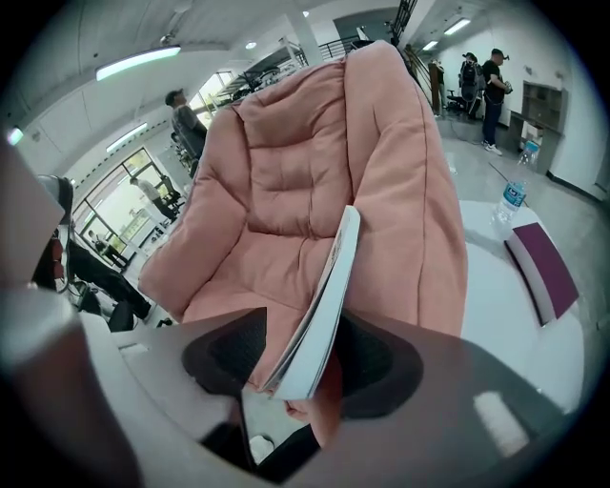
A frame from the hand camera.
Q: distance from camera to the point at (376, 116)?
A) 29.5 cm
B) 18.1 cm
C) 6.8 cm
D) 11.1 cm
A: B
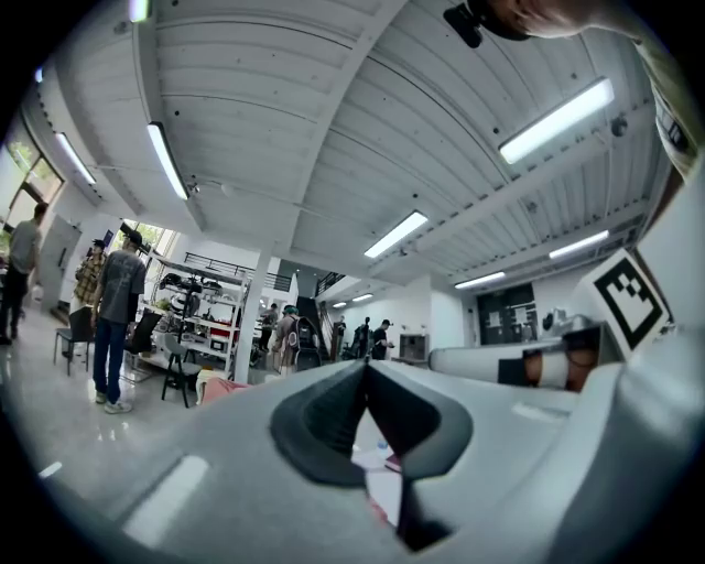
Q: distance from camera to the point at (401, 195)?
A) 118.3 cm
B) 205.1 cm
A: B
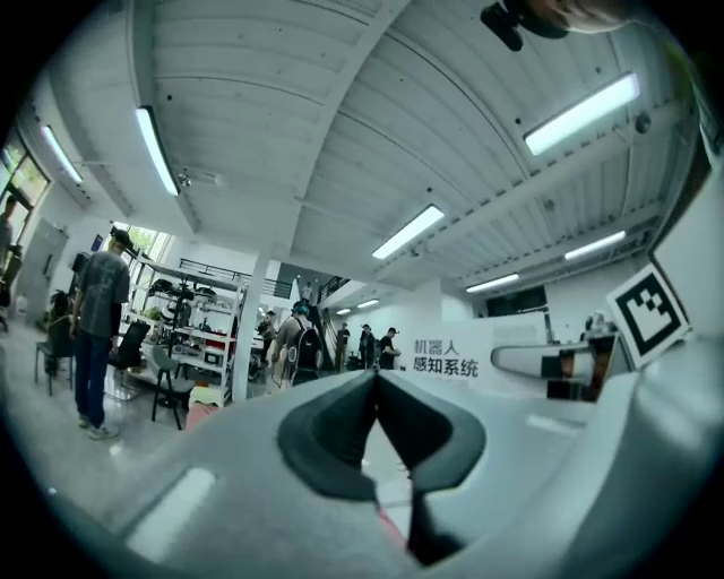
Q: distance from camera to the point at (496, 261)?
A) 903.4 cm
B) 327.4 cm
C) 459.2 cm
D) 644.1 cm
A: B
